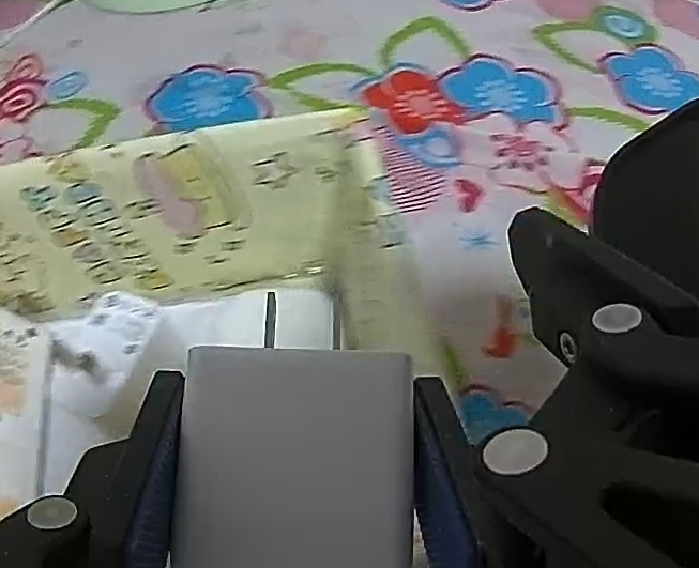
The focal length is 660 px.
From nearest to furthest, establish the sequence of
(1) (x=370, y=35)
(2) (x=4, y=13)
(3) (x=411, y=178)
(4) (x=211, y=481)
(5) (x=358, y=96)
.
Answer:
(4) (x=211, y=481) < (3) (x=411, y=178) < (5) (x=358, y=96) < (1) (x=370, y=35) < (2) (x=4, y=13)

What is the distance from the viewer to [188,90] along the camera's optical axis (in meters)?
0.380

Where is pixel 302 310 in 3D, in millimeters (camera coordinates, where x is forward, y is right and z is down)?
(257, -18, 11)

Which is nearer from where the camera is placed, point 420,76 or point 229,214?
point 229,214

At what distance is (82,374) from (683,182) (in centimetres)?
18.3

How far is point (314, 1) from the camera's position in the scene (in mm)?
433

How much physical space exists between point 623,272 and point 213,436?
69mm

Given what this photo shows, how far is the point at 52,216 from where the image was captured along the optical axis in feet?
0.728

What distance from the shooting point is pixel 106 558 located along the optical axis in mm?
70

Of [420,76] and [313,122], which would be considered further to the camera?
[420,76]

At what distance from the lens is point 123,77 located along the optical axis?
0.392m

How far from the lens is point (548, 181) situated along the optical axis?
324 millimetres

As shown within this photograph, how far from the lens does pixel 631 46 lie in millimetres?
397

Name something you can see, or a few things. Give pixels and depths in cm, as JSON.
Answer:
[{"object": "white plug", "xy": [115, 329], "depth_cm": 21.2}, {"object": "pale yellow printed storage box", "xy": [115, 212], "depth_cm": 22.7}, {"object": "grey charger block", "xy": [293, 479], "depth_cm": 10.0}]

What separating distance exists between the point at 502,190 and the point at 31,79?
0.318 meters

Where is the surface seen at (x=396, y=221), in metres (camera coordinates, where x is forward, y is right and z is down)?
(0.191, 0.014, -0.018)

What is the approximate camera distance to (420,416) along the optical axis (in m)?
0.103
